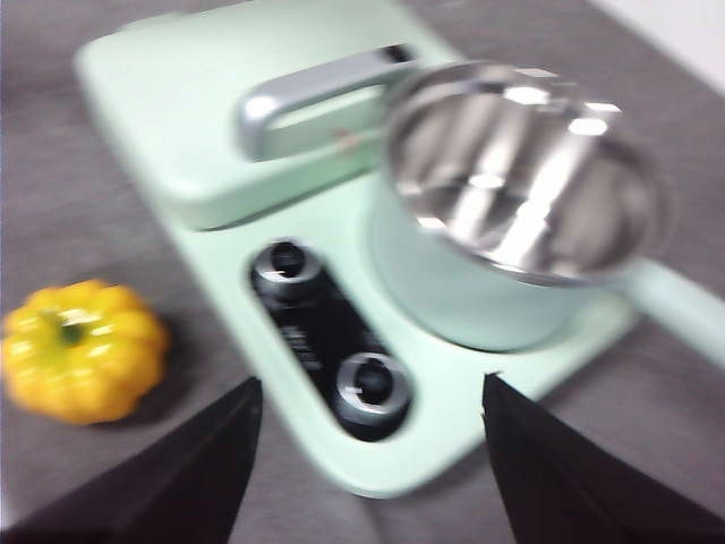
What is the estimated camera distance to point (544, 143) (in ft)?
1.052

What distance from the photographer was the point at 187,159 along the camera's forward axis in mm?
305

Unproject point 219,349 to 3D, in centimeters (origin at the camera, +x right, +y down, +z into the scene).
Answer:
(-10.0, 5.2, 33.7)

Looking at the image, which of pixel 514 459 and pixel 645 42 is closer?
pixel 514 459

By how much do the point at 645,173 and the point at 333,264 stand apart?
0.609 ft

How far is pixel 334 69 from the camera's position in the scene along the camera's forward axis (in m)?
0.312

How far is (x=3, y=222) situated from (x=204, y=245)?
0.165 m

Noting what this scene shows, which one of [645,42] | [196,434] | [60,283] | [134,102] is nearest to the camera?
[196,434]

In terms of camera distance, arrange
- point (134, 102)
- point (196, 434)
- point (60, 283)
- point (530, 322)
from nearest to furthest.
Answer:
point (196, 434) < point (530, 322) < point (134, 102) < point (60, 283)

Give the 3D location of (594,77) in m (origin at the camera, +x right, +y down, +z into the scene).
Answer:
(0.248, -0.214, 0.571)

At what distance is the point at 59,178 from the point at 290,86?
21.3cm

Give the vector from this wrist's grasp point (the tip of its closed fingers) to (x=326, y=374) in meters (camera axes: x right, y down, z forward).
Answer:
(-0.025, 0.028, 0.157)

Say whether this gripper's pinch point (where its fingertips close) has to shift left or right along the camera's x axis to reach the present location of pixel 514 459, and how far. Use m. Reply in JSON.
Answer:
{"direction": "right", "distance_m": 0.027}

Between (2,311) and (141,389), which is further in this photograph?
(2,311)

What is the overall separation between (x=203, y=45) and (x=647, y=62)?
0.514 metres

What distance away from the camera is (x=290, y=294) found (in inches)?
11.60

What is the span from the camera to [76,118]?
1.386ft

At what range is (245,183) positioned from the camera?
0.307 meters

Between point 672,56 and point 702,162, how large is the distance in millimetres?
184

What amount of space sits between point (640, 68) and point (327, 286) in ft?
1.661

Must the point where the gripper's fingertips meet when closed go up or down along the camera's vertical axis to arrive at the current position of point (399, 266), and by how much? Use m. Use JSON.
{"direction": "up", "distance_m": 0.032}

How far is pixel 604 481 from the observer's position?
7.6 centimetres

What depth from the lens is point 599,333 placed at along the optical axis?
12.86 inches

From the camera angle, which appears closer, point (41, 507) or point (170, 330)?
point (41, 507)

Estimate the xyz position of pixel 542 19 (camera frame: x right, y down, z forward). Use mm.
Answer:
(205, -302, 618)

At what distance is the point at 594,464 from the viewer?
0.265 ft

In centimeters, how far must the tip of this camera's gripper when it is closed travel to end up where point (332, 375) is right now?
16.1
